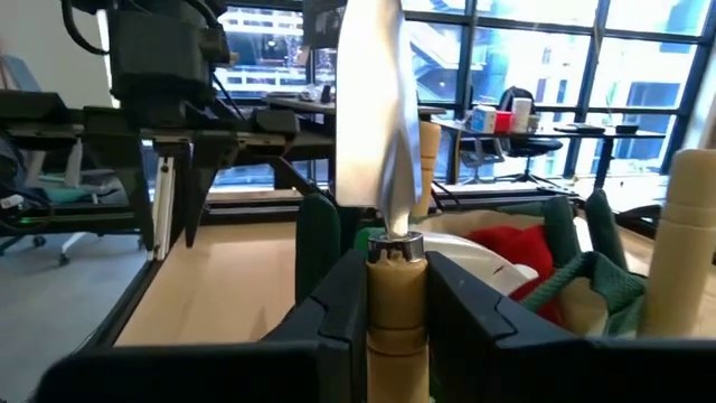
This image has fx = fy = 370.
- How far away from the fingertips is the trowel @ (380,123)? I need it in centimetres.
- Approximately 4 cm.
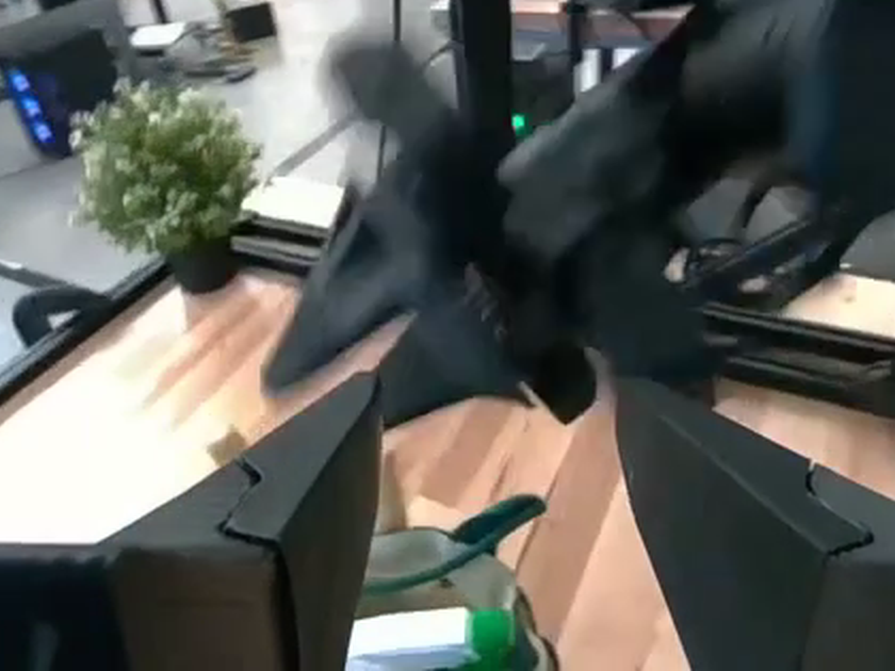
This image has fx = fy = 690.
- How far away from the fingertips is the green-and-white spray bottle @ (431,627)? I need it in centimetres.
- Approximately 19 cm.
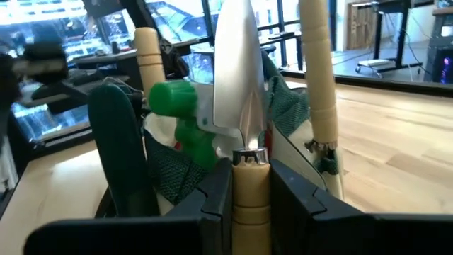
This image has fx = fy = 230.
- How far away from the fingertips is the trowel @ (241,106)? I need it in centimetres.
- Approximately 3 cm.
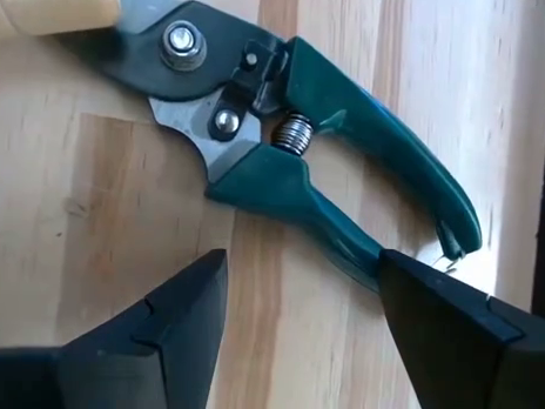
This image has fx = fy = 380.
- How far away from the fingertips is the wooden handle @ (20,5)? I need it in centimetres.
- Approximately 9 cm.
